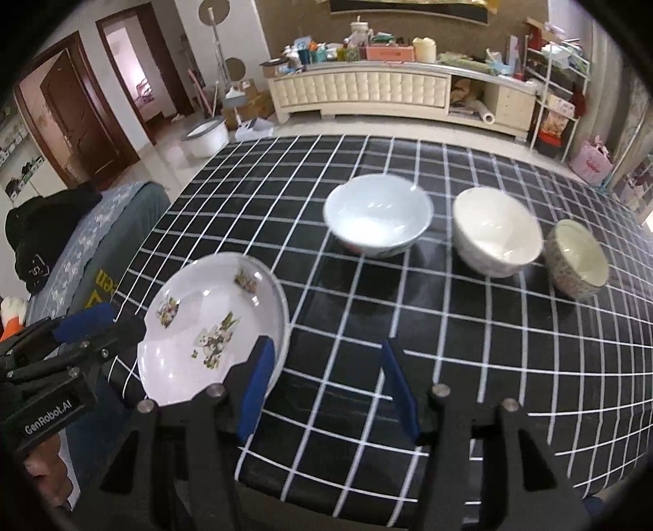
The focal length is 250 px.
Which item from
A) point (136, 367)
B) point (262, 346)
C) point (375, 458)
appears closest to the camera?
point (262, 346)

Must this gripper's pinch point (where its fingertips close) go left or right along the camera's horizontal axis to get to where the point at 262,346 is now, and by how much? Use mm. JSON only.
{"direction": "left", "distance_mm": 30}

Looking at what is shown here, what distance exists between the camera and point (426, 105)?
3.875 ft

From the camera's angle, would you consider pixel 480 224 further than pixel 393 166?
No

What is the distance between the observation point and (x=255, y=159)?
459mm

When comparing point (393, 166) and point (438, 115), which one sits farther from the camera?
point (438, 115)

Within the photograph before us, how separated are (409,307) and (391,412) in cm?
10.7

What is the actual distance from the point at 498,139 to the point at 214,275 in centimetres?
173.5

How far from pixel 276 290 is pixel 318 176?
0.24 metres

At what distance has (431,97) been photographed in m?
1.12

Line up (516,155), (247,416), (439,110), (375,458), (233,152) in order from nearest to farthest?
(247,416) < (375,458) < (233,152) < (516,155) < (439,110)

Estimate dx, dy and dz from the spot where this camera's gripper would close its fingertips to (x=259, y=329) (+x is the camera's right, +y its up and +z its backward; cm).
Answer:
(-6.7, -1.4, -10.2)

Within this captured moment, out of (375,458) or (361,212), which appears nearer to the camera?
(375,458)

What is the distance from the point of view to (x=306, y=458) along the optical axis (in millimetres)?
181

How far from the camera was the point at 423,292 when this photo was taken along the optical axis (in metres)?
0.25

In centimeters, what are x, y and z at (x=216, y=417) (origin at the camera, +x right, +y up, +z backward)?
(-3.4, -4.3, -6.3)

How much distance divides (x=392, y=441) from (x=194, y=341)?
224 millimetres

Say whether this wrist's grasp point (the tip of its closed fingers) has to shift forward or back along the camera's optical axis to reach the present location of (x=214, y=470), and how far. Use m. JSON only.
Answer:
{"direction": "back", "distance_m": 0.087}

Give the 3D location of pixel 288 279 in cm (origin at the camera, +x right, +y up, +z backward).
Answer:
(-4.6, -0.3, -28.8)

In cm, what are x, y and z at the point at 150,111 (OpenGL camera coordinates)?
(-291.1, 271.1, -261.9)

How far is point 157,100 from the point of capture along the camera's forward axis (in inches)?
94.27

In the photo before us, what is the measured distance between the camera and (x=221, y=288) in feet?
0.86

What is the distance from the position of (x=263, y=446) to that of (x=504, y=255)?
34.2 cm

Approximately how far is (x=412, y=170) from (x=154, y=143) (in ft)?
10.45

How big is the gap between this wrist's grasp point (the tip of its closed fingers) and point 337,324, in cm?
12.2

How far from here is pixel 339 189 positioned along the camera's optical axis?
0.910ft

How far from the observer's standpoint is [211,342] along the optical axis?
0.23 meters
